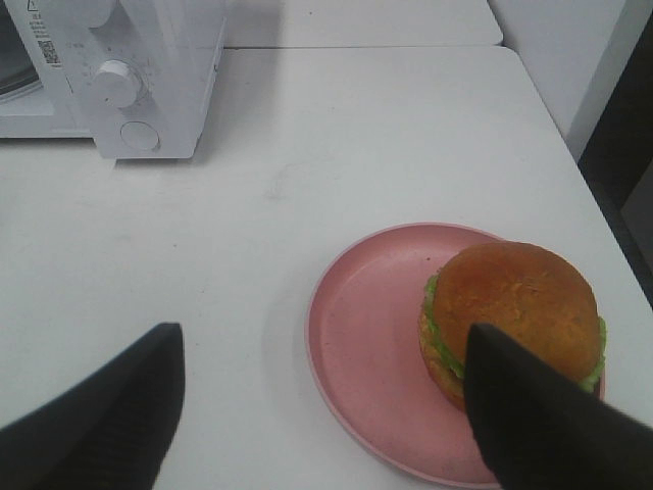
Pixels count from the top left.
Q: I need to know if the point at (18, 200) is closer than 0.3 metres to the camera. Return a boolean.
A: False
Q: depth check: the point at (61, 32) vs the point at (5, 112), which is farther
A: The point at (5, 112) is farther.
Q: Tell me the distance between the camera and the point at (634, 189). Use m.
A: Its depth is about 1.298 metres.
